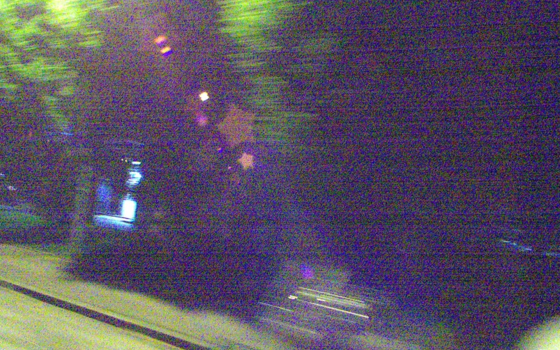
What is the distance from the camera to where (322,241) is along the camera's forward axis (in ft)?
27.3

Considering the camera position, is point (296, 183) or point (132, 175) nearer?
point (296, 183)

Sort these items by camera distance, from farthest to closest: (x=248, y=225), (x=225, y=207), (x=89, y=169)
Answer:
(x=248, y=225) > (x=225, y=207) > (x=89, y=169)

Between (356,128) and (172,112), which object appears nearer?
(356,128)

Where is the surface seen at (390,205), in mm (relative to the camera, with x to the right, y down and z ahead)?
(1756, 471, 7139)

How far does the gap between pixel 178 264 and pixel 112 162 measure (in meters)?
2.61

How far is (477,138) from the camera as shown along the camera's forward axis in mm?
6953

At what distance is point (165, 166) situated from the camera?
30.3 feet

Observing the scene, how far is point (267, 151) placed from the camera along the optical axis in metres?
7.73

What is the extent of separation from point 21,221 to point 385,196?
1363cm

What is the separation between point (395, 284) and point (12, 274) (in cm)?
783

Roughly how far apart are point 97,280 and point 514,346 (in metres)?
6.80

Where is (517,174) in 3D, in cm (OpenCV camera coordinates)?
(327, 1, 632)

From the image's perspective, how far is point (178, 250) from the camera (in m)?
10.9

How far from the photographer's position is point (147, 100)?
344 inches

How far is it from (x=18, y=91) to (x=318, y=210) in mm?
7925

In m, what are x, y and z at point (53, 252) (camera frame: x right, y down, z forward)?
(-5.42, 1.78, 10.19)

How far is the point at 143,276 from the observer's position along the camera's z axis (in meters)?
8.70

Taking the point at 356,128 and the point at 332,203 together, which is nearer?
the point at 356,128

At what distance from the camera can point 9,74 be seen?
10891mm

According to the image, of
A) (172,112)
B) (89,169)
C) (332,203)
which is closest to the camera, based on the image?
(332,203)

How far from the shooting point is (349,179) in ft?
23.5

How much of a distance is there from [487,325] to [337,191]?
322 centimetres
